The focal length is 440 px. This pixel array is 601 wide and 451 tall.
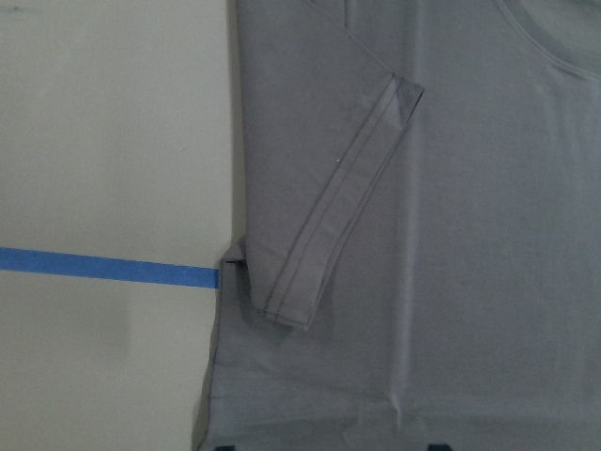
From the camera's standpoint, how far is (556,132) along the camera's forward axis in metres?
0.323

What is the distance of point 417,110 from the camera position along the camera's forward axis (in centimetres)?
28.3

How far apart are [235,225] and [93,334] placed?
8.6cm

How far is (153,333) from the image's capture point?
215 millimetres

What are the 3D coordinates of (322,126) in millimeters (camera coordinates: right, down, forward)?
(13, -60, 259)

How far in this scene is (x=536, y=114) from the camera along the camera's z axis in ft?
1.045

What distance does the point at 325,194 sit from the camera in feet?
0.832

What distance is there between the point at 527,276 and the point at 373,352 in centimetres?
12.6

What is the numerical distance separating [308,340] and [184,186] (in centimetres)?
10.6

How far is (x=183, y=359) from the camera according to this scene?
0.218 meters

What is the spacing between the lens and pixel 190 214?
0.748 feet

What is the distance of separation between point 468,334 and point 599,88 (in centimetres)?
23.3

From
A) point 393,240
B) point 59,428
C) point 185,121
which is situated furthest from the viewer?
point 393,240

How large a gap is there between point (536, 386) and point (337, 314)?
151 millimetres

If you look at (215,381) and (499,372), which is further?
(499,372)

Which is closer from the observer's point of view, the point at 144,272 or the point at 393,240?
the point at 144,272

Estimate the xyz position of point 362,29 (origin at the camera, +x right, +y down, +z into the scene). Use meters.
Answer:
(0.039, -0.126, 0.278)

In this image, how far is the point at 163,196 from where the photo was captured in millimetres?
225

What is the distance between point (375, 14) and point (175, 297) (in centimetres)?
21.5

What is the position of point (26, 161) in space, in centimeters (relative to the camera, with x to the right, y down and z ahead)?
(-13.0, -3.2, 20.6)

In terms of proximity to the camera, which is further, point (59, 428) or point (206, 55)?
point (206, 55)

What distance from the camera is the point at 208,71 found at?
9.50 inches

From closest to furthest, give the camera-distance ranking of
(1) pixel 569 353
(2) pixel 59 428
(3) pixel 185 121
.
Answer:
(2) pixel 59 428
(3) pixel 185 121
(1) pixel 569 353
